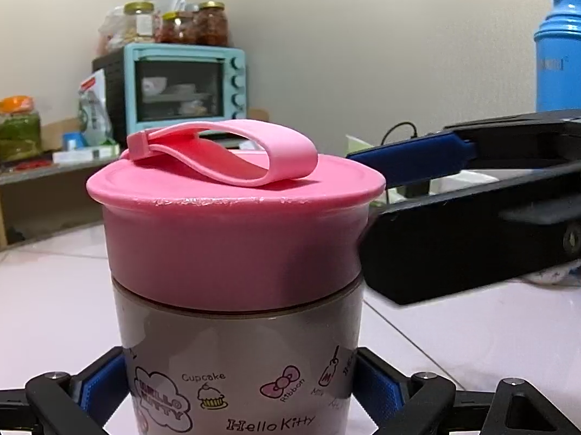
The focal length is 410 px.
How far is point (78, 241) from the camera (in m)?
0.515
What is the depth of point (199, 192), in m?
0.088
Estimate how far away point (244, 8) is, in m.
1.230
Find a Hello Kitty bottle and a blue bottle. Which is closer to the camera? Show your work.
Hello Kitty bottle: pixel (234, 261), depth ~ 8.7 cm
Blue bottle: pixel (559, 80), depth ~ 32.8 cm
Compare the depths: 8.7 < 32.8
Answer: Hello Kitty bottle
